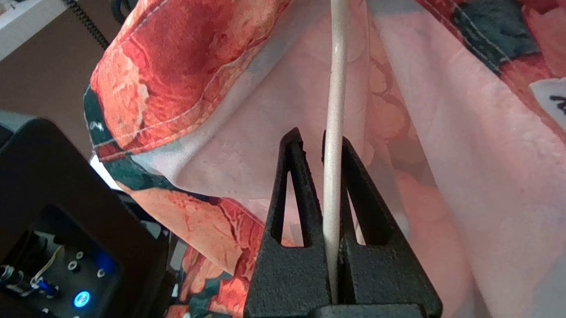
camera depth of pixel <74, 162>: 0.262m
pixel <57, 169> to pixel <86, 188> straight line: 0.032m
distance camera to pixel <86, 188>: 0.275m
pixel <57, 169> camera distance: 0.248m
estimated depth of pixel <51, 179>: 0.244m
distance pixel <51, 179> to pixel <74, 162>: 0.022m
